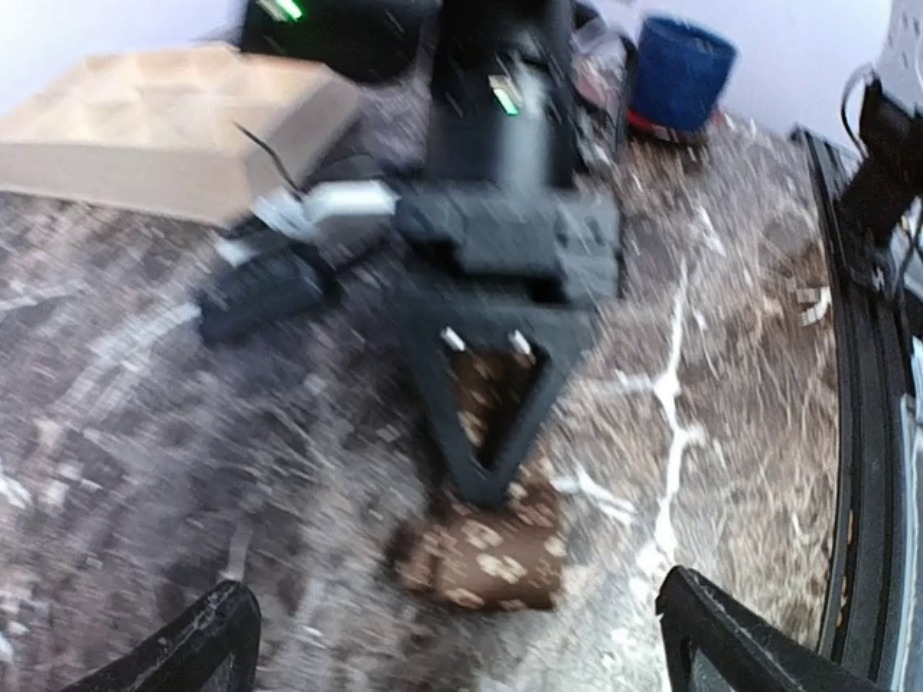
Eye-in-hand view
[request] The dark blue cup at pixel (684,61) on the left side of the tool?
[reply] Nope.
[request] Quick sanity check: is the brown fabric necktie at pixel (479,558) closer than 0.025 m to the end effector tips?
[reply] Nope.
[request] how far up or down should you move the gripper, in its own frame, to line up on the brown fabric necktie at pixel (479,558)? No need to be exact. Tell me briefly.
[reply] You'd move 3 cm down.
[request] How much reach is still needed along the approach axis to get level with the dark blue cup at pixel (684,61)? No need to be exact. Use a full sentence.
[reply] Depth-wise, along the approach, the dark blue cup at pixel (684,61) lies in front of the fingers by 31 cm.
